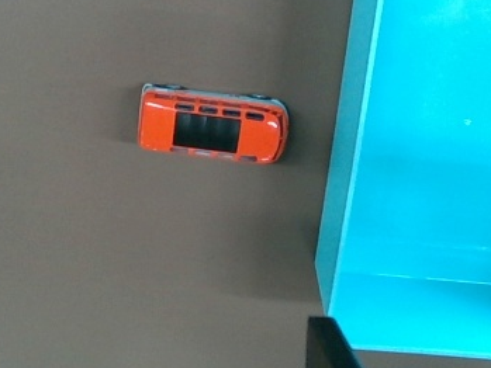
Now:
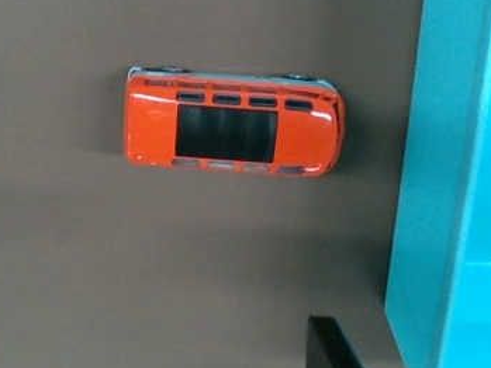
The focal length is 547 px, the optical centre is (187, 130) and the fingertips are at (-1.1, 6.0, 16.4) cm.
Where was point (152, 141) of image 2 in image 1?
[157, 135]
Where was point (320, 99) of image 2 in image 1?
[270, 112]
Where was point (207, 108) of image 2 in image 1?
[195, 115]
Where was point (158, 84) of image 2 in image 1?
[163, 97]
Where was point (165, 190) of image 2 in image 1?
[163, 169]
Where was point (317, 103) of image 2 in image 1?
[267, 115]
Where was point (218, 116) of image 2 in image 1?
[202, 121]
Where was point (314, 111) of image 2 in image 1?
[265, 121]
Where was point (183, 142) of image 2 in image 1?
[178, 137]
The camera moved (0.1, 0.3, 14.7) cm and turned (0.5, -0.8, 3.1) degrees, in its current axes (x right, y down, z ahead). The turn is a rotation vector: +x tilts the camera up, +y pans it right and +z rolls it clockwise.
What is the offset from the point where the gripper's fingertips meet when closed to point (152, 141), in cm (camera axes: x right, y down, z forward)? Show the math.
Match in image 1: (157, 135)
Lens distortion: small
Corrected for the turn = (157, 135) rotated by (-0.5, 0.8, -3.1) degrees = (165, 141)
Shift in x = 165 - 152 = 13 px
Pixels from centre = 165 - 187 = -22 px
Depth = (focal length · move right - pixels from centre · move ahead) / shift = (547 · 0.1 - (-22) · 14.7) / 13 = (54.7 - (-323.4)) / 13 = 378.1 / 13 = 29.1 cm
Right of the camera = (x - centre x) · depth / focal length = (152 - 187) · 29.1 / 547 = -1.9 cm
Down from the camera = (y - centre y) · depth / focal length = (141 - 130) · 29.1 / 547 = 0.6 cm
Offset = (right, down, depth) - fingertips = (-1.9, 0.6, 29.1) - (-1.1, 6.0, 16.4) = (-0.8, -5.4, 12.7) cm
Would the fingertips close on that exact spot? no
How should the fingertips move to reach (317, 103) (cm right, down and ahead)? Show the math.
Match in image 1: (267, 115)
Lens distortion: small
Corrected for the turn = (267, 115) rotated by (-0.5, 0.8, -3.1) degrees = (274, 115)
Shift in x = 274 - 317 = -43 px
Pixels from centre = 274 - 187 = 87 px
Depth = (focal length · move right - pixels from centre · move ahead) / shift = (547 · 0.1 - 87 · 14.7) / (-43) = (54.7 - 1278.9) / (-43) = -1224.2 / (-43) = 28.5 cm
Right of the camera = (x - centre x) · depth / focal length = (317 - 187) · 28.5 / 547 = 6.8 cm
Down from the camera = (y - centre y) · depth / focal length = (103 - 130) · 28.5 / 547 = -1.4 cm
Offset = (right, down, depth) - fingertips = (6.8, -1.4, 28.5) - (-1.1, 6.0, 16.4) = (7.9, -7.4, 12.1) cm
Would the fingertips close on that exact spot? no
